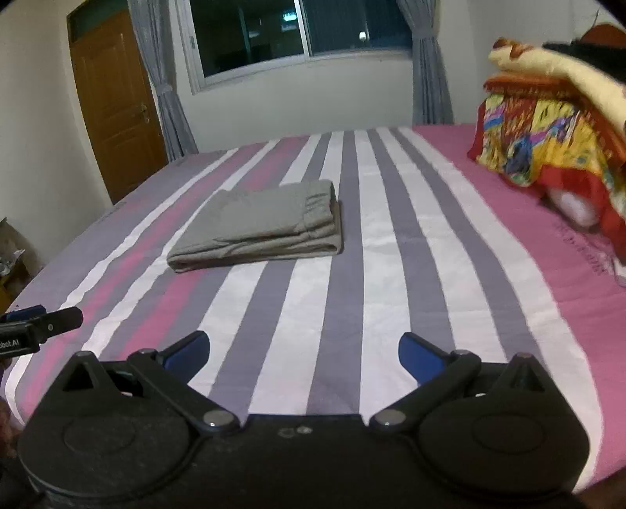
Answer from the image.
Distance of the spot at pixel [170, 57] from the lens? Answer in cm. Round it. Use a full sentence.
The spot at pixel [170, 57] appears at a camera distance of 150 centimeters.
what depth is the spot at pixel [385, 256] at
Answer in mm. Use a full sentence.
The distance from the camera to the spot at pixel [385, 256] is 426 millimeters.
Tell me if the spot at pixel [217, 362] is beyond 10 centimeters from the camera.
yes
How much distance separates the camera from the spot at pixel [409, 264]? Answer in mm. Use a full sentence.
From the viewpoint of this photo, the spot at pixel [409, 264] is 400 millimeters away.
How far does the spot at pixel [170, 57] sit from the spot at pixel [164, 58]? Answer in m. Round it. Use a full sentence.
The segment joining the spot at pixel [164, 58] and the spot at pixel [170, 57] has a length of 0.07 meters.
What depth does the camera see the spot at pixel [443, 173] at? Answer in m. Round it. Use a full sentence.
Measured from the camera, the spot at pixel [443, 173] is 0.66 meters away.
